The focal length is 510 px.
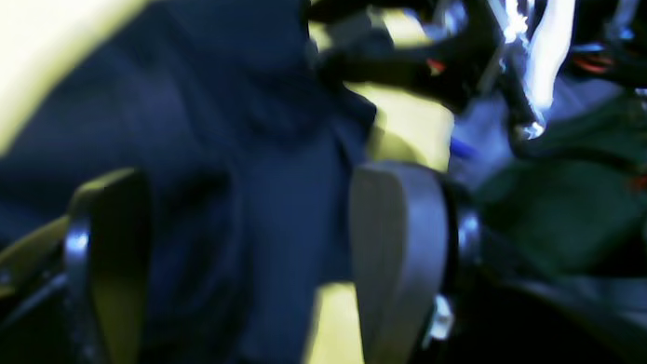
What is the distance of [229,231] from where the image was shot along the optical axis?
0.272 m

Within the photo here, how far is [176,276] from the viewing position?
242 mm

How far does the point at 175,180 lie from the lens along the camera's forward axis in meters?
0.267

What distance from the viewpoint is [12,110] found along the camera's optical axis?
0.225 meters

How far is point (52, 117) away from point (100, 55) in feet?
0.182

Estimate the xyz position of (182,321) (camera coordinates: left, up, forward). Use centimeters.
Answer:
(6.8, -6.7, 23.1)

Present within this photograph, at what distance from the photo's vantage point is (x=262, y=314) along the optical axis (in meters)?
0.271

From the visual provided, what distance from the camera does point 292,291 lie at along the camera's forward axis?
0.292m

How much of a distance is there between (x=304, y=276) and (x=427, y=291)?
0.728 ft

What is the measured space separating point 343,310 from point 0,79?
9.15 inches

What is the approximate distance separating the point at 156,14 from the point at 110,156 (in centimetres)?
11.9

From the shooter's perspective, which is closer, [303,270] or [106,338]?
[106,338]

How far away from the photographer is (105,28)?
0.288 metres

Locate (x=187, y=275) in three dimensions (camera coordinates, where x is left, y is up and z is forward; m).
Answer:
(0.069, -0.047, 0.245)

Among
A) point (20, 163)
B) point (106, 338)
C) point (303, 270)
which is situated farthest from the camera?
point (303, 270)

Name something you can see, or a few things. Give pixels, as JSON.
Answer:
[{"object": "T-shirt", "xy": [215, 121]}]

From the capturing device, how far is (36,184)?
0.212 meters

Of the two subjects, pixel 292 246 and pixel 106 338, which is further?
pixel 292 246
